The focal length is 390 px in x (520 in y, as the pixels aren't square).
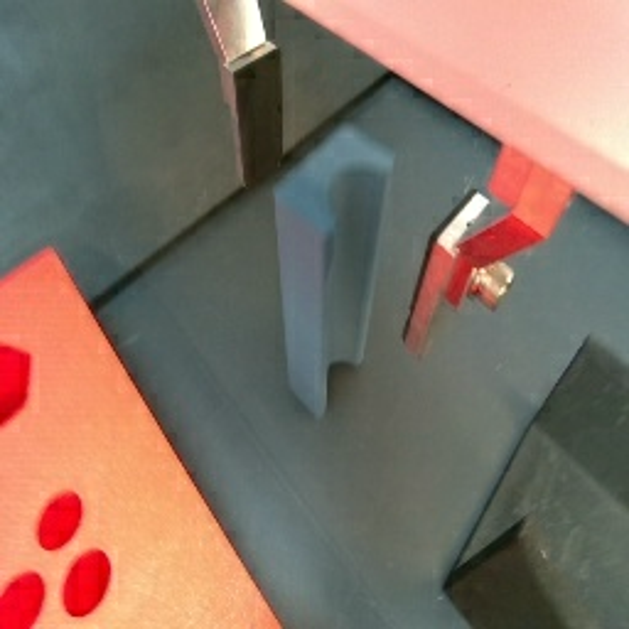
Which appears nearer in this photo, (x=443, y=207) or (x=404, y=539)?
(x=404, y=539)

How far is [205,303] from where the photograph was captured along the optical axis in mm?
232

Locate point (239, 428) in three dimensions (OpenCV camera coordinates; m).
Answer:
(-0.035, 0.043, 0.197)

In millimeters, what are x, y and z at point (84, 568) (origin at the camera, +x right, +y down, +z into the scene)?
(-73, 62, 125)

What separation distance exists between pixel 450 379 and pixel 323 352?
0.09 m

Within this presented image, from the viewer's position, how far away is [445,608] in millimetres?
161

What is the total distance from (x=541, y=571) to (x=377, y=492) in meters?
0.08

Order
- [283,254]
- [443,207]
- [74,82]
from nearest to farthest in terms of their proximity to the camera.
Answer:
[283,254], [74,82], [443,207]

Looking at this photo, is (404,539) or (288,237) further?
(404,539)

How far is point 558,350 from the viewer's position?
8.47 inches

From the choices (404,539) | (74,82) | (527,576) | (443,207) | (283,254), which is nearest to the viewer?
(527,576)

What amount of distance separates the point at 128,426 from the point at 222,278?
0.11m

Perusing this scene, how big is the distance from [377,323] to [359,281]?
0.06 m

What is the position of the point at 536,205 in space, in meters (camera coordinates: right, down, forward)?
(0.052, -0.019, 0.087)

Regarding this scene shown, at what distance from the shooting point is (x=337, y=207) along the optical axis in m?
0.14

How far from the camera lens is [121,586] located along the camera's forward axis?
12.1 centimetres

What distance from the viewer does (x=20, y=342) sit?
0.531 feet

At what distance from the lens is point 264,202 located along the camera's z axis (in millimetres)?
271

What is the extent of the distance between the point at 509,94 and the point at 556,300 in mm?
202

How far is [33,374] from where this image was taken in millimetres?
155

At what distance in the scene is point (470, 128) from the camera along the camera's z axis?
30.6cm

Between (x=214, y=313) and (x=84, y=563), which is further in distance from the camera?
(x=214, y=313)

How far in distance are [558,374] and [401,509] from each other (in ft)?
0.35
